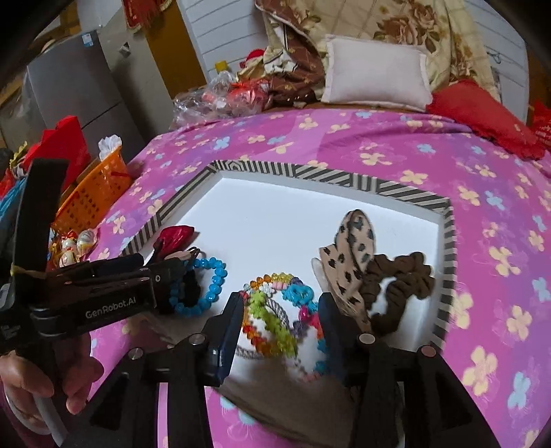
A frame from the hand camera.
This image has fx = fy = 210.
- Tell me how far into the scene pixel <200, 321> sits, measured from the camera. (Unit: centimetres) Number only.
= 17.8
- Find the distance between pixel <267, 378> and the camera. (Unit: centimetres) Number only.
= 13.6
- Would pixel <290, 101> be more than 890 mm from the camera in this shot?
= No.
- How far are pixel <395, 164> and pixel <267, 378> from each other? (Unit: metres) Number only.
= 0.310
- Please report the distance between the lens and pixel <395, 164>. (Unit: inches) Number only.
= 10.3
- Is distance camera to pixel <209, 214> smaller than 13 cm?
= No.
